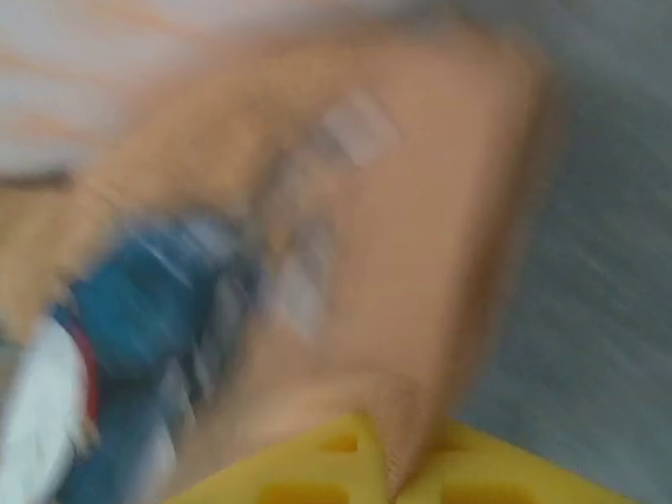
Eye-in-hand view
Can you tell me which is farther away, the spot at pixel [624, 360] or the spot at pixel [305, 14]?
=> The spot at pixel [305, 14]
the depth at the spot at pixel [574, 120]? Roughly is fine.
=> 34cm
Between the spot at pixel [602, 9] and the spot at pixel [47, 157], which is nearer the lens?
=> The spot at pixel [602, 9]
